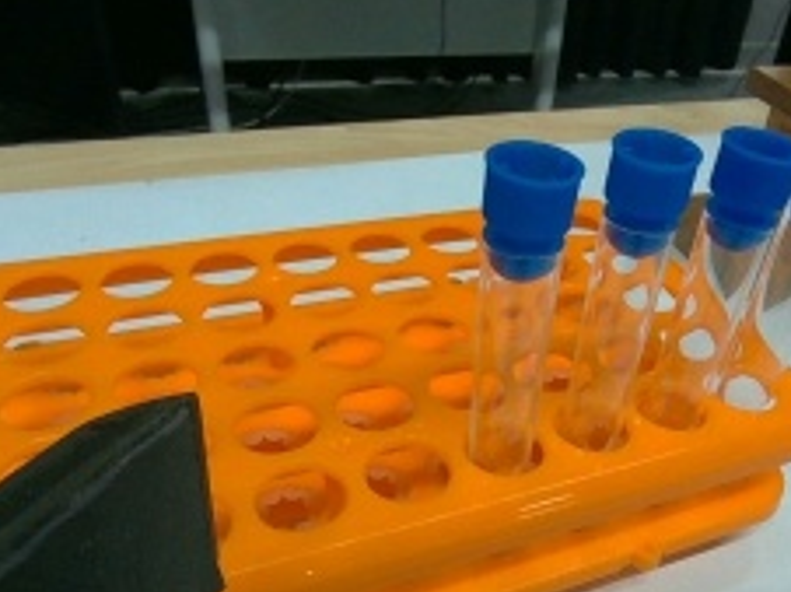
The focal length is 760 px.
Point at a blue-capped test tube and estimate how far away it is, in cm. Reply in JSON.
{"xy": [761, 159], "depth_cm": 13.8}
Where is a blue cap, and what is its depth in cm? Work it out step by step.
Pixel: (533, 173)
Edge pixels: (533, 141), (533, 278)
Size in pixels = 278 - 141 = 137 px
Real size: about 2.2 cm
Depth = focal length * real size / size in pixels = 760 * 2.2 / 137 = 12.2 cm
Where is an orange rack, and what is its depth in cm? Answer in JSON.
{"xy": [390, 544], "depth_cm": 14.9}
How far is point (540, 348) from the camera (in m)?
0.144
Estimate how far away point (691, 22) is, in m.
2.438
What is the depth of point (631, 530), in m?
0.186
